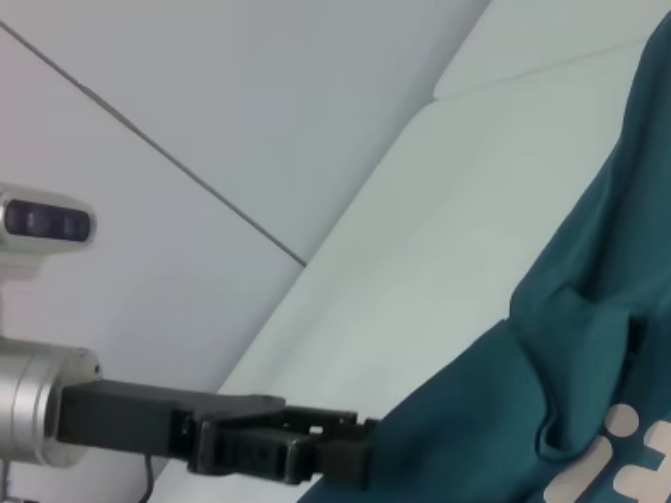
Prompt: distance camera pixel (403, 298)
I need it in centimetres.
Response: 68.4 cm

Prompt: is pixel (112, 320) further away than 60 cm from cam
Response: yes

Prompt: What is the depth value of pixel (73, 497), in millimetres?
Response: 846 mm

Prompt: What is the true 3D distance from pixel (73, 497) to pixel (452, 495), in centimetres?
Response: 47.7 cm

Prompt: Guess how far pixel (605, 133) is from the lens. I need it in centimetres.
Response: 59.2 cm

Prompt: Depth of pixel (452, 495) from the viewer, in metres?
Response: 0.457 m

